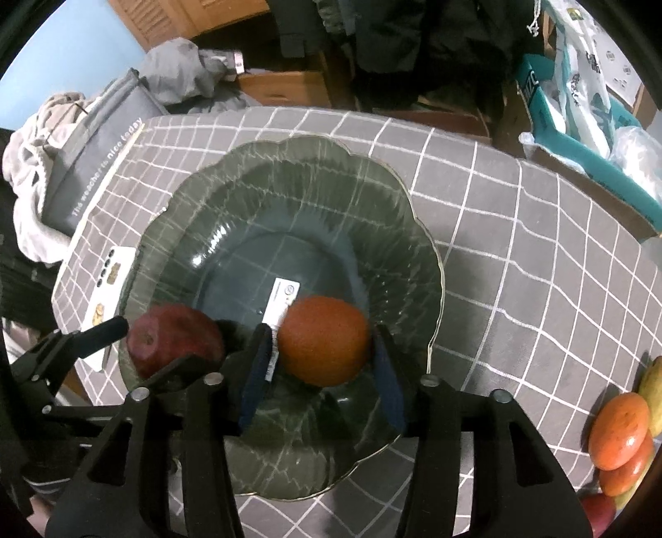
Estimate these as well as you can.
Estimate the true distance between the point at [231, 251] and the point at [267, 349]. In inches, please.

approx. 5.0 inches

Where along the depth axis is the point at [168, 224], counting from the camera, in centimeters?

approx. 20.0 centimeters

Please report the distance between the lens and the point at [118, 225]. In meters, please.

approx. 0.281 meters

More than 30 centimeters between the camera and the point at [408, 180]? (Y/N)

N

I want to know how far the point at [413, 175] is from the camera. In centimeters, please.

approx. 17.4 centimeters

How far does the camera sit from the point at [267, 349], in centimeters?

approx. 10.2 centimeters

